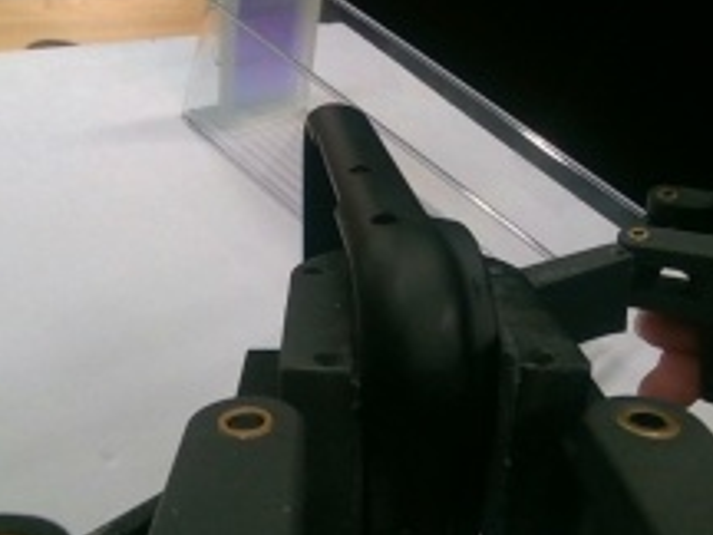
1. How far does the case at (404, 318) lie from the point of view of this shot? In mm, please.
84 millimetres.
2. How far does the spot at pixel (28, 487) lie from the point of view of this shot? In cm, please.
21.9 centimetres.
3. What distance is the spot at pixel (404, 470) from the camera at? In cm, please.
8.4 centimetres.
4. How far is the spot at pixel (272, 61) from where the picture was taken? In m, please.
0.403 metres.
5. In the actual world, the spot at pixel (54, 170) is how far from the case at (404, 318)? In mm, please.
298 millimetres.
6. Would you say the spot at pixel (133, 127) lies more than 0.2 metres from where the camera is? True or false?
True.
